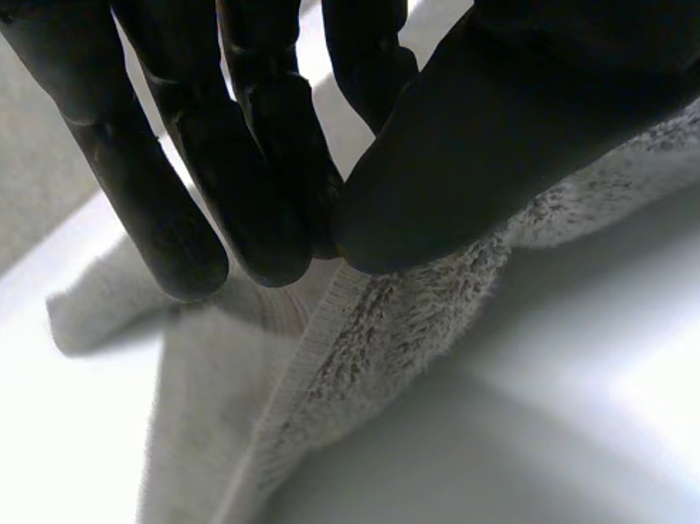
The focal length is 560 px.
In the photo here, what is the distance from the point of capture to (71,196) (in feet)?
2.109

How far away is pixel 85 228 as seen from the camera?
0.601 meters

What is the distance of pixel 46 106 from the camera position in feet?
2.000

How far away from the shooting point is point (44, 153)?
61.9 centimetres
